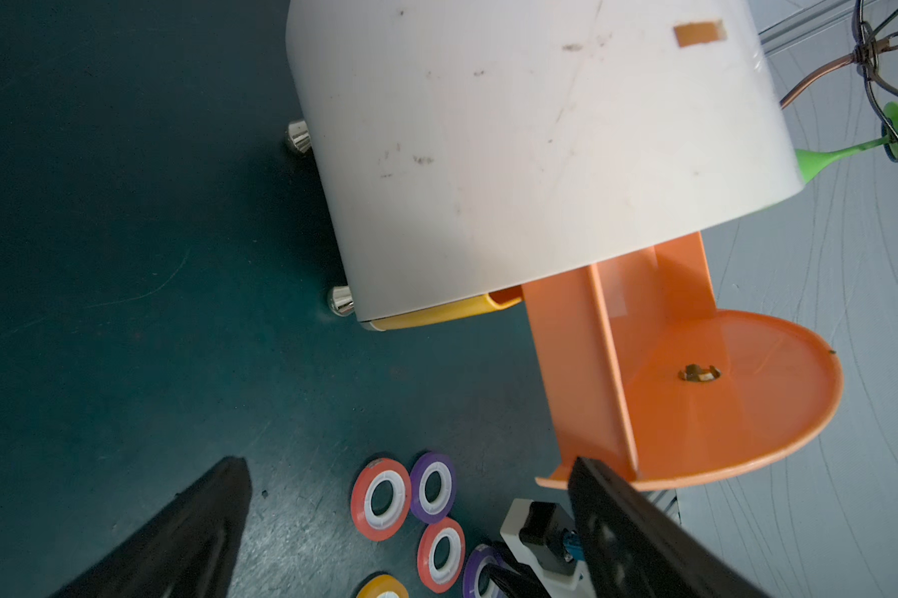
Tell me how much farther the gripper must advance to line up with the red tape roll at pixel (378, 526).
9.4 centimeters or so.
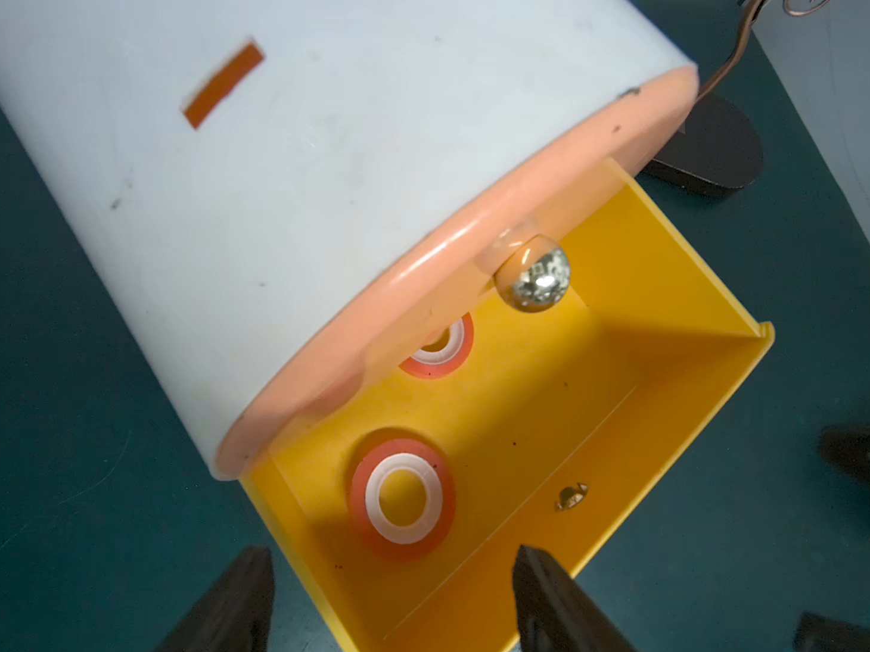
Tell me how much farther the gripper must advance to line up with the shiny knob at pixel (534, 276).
5.5 centimeters or so.
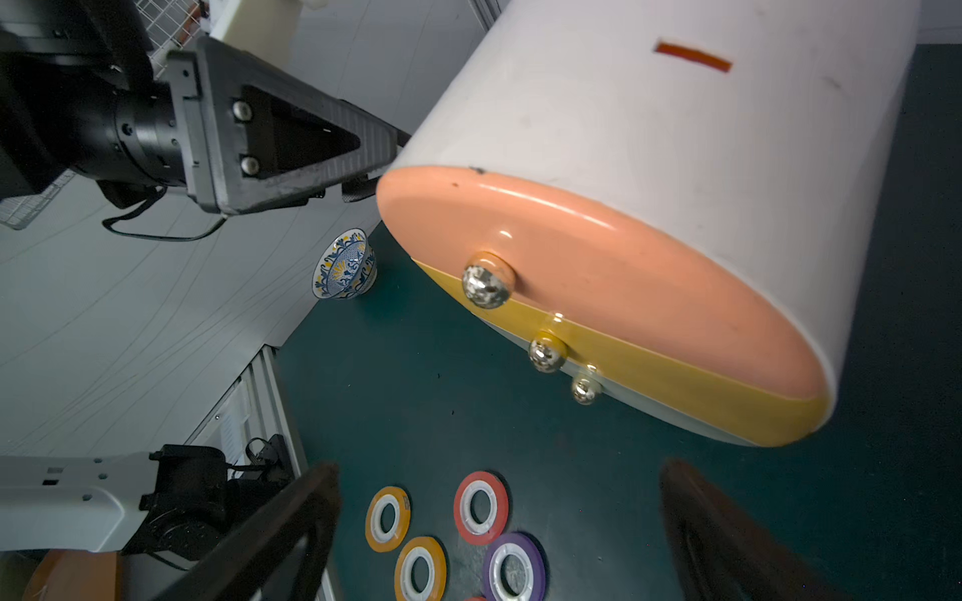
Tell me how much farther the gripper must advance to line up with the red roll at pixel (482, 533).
11.9 centimeters or so.
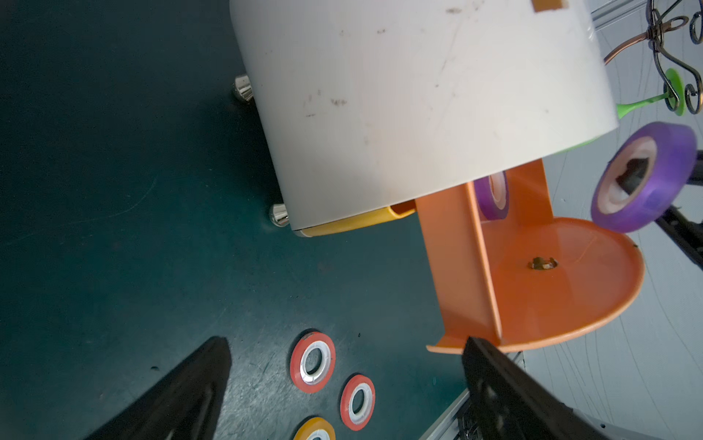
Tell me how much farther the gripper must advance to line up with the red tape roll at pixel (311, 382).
9.3 centimeters or so.
